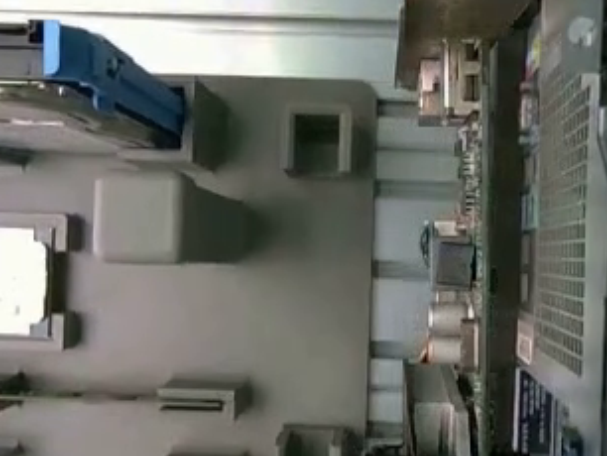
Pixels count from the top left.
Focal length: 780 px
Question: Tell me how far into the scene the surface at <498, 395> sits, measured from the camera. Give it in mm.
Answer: 356 mm

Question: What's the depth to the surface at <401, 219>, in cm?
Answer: 38.1 cm

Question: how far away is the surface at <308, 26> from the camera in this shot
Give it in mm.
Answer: 390 mm

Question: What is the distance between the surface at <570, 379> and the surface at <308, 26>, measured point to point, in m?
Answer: 0.223 m

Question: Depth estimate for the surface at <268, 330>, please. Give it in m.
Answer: 0.382 m

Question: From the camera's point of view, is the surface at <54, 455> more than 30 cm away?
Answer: Yes

